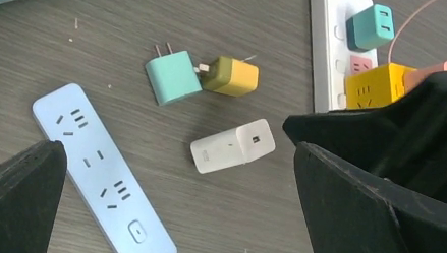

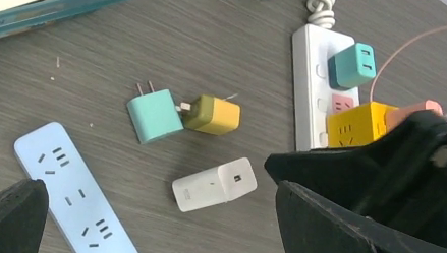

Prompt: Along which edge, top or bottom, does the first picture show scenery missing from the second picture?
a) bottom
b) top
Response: a)

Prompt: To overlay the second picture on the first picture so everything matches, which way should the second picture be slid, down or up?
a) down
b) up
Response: b)

